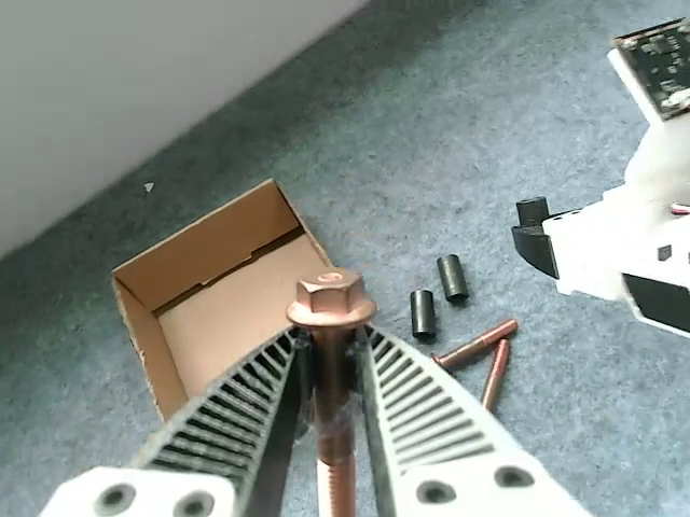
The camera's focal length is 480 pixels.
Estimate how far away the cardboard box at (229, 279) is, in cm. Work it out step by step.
Real size ≈ 16.9 cm
Opposite edges: (135, 348), (304, 225)
Size in the image = √((304 - 135)² + (348 - 225)²) = 209 px
Depth = focal length · real size / size in the image = 480 · 16.9 / 209 = 38.8 cm
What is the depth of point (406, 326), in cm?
37.7
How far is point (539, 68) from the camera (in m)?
0.468
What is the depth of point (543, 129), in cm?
43.6
